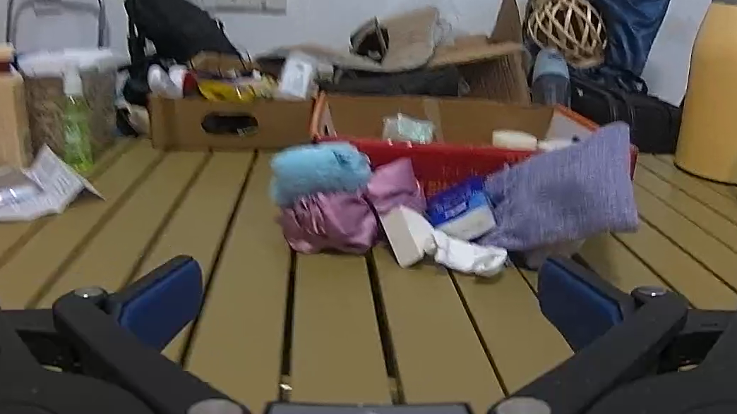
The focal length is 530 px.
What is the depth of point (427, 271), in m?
0.386
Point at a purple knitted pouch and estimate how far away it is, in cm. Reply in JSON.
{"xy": [569, 197], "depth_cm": 37.6}
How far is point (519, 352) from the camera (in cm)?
29.4
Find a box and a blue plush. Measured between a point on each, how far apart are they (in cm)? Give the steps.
Box: pixel (445, 158), depth ≈ 47.8 cm
Blue plush: pixel (322, 172), depth ≈ 42.1 cm
Gap across the image ≈ 10.7 cm
Depth gap = 47.8 − 42.1 = 5.7 cm
Total distance = √(gap across the image² + depth gap²) = √(10.7² + 5.7²) = 12.1 cm
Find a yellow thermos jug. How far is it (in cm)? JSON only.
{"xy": [735, 84], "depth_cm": 59.5}
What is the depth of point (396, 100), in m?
0.697
